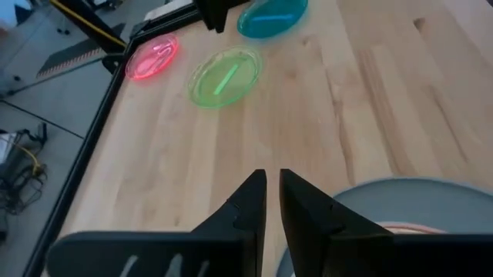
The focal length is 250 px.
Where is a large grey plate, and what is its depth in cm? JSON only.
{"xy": [441, 204], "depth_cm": 25.2}
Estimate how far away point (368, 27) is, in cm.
42.5
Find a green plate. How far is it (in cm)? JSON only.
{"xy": [223, 79], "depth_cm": 49.3}
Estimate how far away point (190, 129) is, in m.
0.454
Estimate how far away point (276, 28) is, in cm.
51.9
